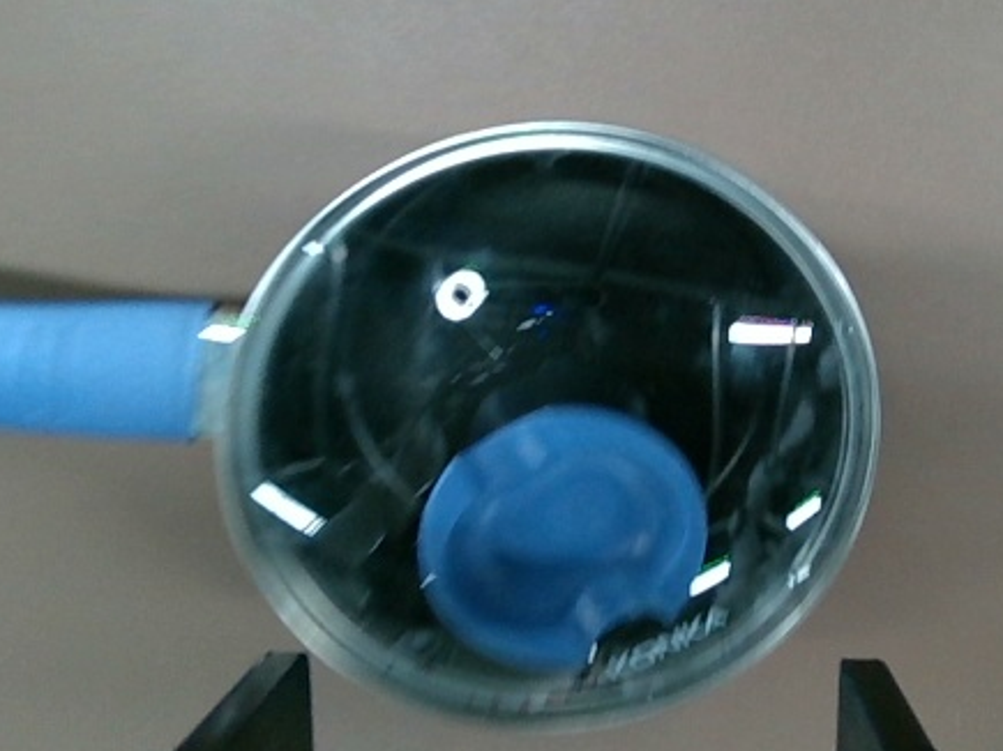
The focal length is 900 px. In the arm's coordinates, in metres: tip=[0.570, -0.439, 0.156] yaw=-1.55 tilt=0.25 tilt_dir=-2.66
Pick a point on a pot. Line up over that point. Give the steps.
Pot: at (559, 418)
Spot straight below the gripper: (566, 537)
Offset right in the image: about 0.000 m
Offset up in the image: about 0.027 m
Image right, in the arm's axes = (cos(yaw), sin(yaw)) = (cos(-1.55), sin(-1.55)) = (0.021, -1.000)
Image up, in the arm's axes = (-sin(yaw), cos(yaw)) = (1.000, 0.021)
Move = offset right * image right + offset up * image up = 0.000 * (0.021, -1.000) + 0.027 * (1.000, 0.021) = (0.027, 0.001) m
Target = tip + move = (0.570, -0.439) + (0.027, 0.001) = (0.597, -0.438) m
Distance to move = sqrt(0.027^2 + 0.001^2) = 0.027 m
Already lined up (within 0.02 m)? 0.027 >= 0.02, so no
